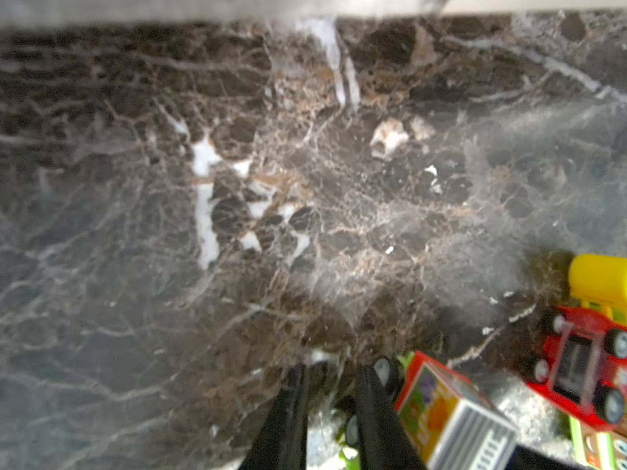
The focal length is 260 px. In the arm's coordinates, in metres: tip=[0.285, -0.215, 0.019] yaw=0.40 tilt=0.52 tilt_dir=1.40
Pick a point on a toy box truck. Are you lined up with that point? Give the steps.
Toy box truck: pixel (451, 420)
Going straight down, the gripper lands at: (328, 368)
Gap right in the picture ≈ 0.024 m
Gap up in the picture ≈ 0.002 m
Picture right, in the arm's axes = (cos(yaw), sin(yaw)) = (cos(0.40), sin(0.40)) = (0.921, 0.389)
Picture up, in the arm's axes = (-sin(yaw), cos(yaw)) = (-0.389, 0.921)
Move = gap right * picture right + gap up * picture up = 0.024 * (0.921, 0.389) + 0.002 * (-0.389, 0.921) = (0.021, 0.011) m
New position = tip + move = (0.285, -0.215) + (0.021, 0.011) = (0.306, -0.204) m
Length of the move = sqrt(0.021^2 + 0.011^2) = 0.024 m
Lined up (within 0.02 m)? 0.024 >= 0.02, so no
